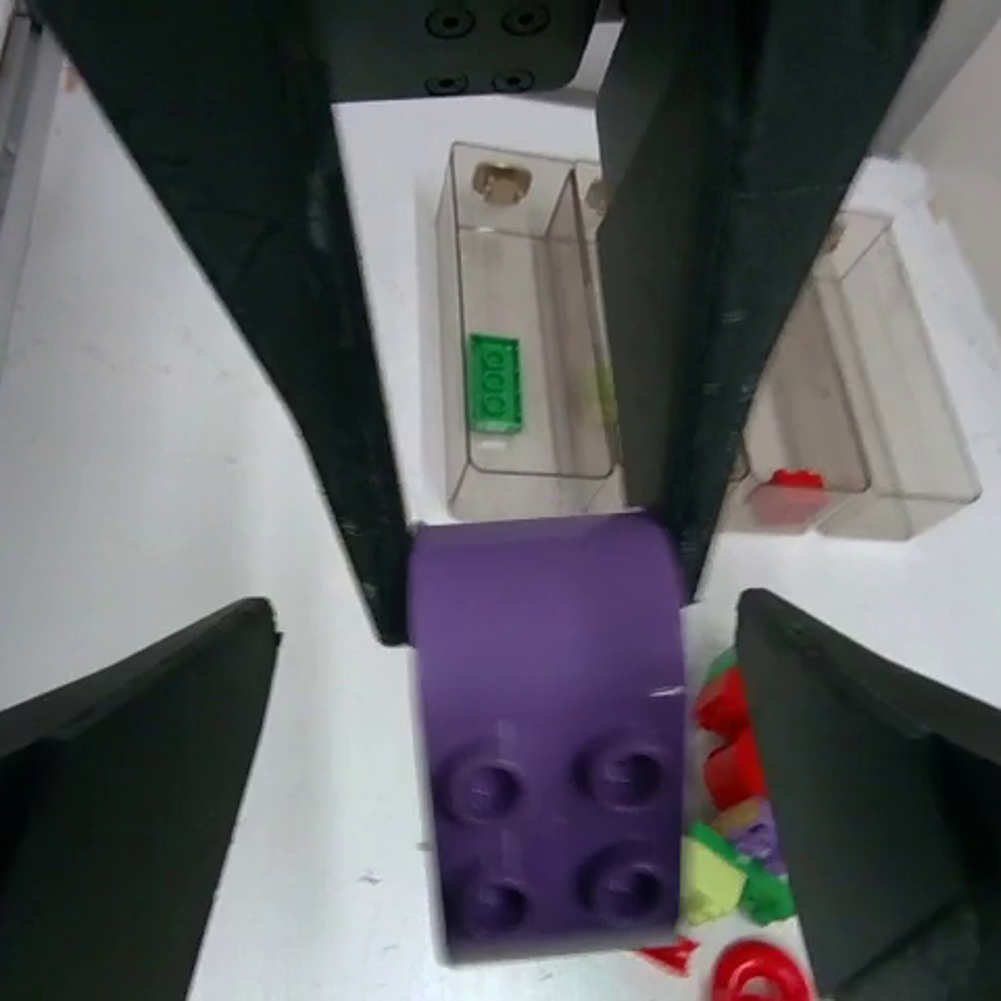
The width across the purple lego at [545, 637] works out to 3.0 centimetres.
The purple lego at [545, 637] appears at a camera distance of 9.8 centimetres.
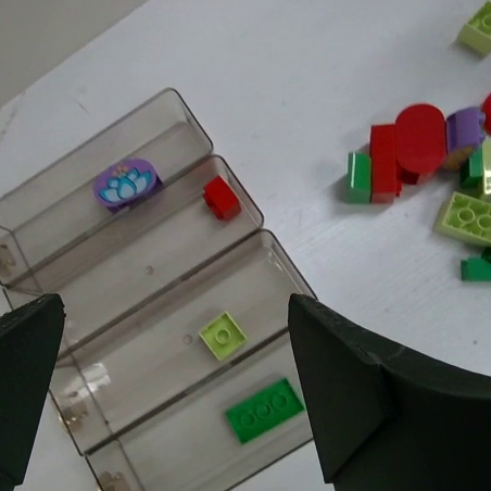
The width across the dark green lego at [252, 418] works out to 3.1 centimetres.
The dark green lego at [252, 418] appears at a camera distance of 36.7 centimetres.
